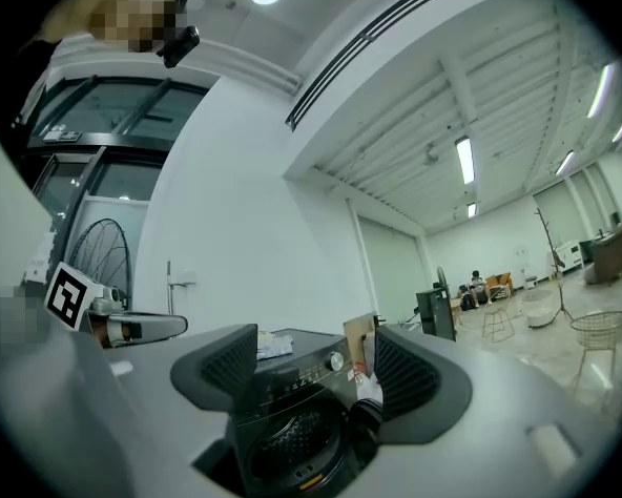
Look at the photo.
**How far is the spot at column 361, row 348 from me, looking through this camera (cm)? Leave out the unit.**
156

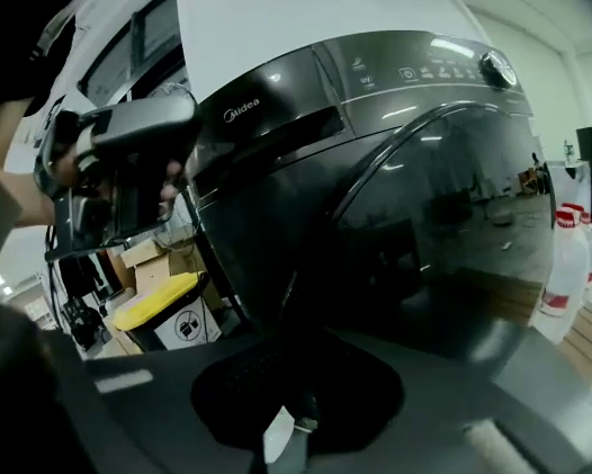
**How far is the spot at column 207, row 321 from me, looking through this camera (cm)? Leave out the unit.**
65

